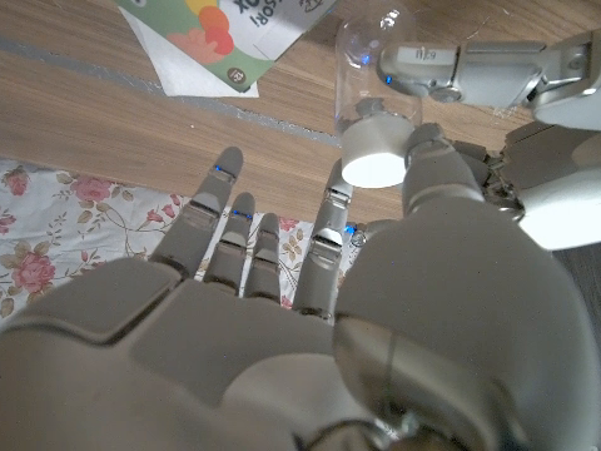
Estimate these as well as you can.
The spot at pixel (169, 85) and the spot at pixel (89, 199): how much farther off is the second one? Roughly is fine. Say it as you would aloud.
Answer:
twenty centimetres
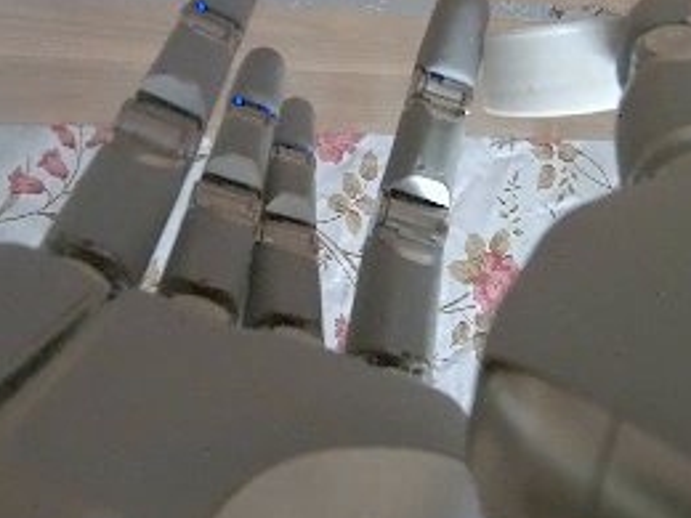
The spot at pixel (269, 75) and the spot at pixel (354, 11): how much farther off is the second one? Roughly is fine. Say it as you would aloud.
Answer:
eleven centimetres
